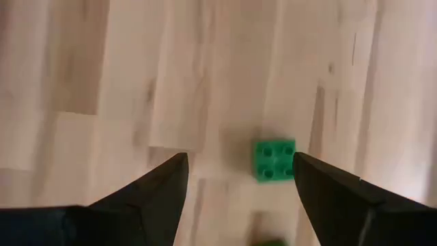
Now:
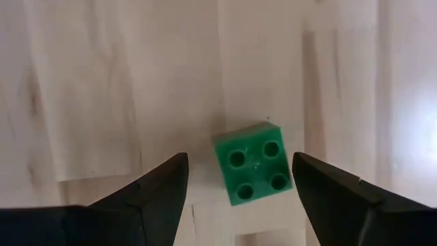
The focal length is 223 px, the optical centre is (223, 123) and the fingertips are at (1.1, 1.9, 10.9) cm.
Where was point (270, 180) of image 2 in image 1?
[284, 169]
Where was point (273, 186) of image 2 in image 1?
[286, 173]
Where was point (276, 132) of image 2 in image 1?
[292, 142]
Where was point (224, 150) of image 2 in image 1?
[257, 148]
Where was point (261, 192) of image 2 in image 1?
[278, 176]
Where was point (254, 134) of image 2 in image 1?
[279, 140]
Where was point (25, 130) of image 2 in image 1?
[139, 110]
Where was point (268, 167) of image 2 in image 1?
[284, 161]
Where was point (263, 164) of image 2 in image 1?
[282, 159]
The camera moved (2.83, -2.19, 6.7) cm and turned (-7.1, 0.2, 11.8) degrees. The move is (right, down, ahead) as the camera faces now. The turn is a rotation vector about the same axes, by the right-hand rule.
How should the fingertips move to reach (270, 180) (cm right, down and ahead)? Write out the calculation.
Match in image 1: (284, 169)
Lens distortion: small
Without the rotation = (284, 169) rotated by (7.1, -0.2, -11.8) degrees = (288, 128)
Shift in y = 128 - 180 = -52 px
Pixels from centre = 128 - 123 = 5 px
Depth = (focal length · move down - pixels from centre · move ahead) / shift = (223 · (-2.19) - 5 · 6.7) / (-52) = (-488.37 - 33.5) / (-52) = -521.87 / (-52) = 10.0 cm
Right of the camera = (x - centre x) · depth / focal length = (270 - 223) · 10.0 / 223 = 2.1 cm
Down from the camera = (y - centre y) · depth / focal length = (180 - 123) · 10.0 / 223 = 2.6 cm
Offset = (right, down, depth) - fingertips = (2.1, 2.6, 10.0) - (1.1, 1.9, 10.9) = (1.0, 0.7, -0.9) cm
If I closed now, would that point be between the fingertips? yes
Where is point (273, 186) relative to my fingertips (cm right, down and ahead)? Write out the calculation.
Match in image 1: (286, 173)
Lens distortion: small
Without the rotation = (286, 173) rotated by (7.1, -0.2, -11.8) degrees = (290, 131)
Shift in y = 131 - 186 = -55 px
Pixels from centre = 131 - 123 = 8 px
Depth = (focal length · move down - pixels from centre · move ahead) / shift = (223 · (-2.19) - 8 · 6.7) / (-55) = (-488.37 - 53.6) / (-55) = -541.97 / (-55) = 9.9 cm
Right of the camera = (x - centre x) · depth / focal length = (273 - 223) · 9.9 / 223 = 2.2 cm
Down from the camera = (y - centre y) · depth / focal length = (186 - 123) · 9.9 / 223 = 2.8 cm
Offset = (right, down, depth) - fingertips = (2.2, 2.8, 9.9) - (1.1, 1.9, 10.9) = (1.1, 0.9, -1.0) cm
If I closed now, would that point be between the fingertips? yes
